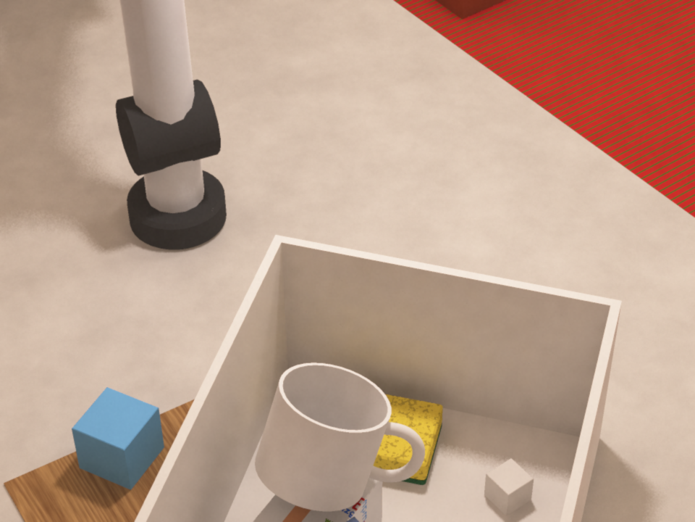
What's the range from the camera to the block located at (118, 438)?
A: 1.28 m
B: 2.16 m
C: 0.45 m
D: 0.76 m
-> A
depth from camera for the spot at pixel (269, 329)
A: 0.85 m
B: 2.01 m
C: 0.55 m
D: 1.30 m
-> D
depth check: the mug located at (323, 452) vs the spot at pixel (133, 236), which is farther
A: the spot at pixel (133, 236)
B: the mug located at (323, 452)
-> A
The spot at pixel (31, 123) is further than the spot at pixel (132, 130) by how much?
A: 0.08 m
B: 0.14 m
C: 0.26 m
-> C
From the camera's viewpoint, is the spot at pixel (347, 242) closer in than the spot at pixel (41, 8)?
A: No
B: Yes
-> B
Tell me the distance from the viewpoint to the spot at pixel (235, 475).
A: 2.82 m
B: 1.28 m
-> B
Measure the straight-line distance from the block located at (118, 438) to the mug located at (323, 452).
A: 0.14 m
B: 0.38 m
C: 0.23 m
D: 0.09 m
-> C
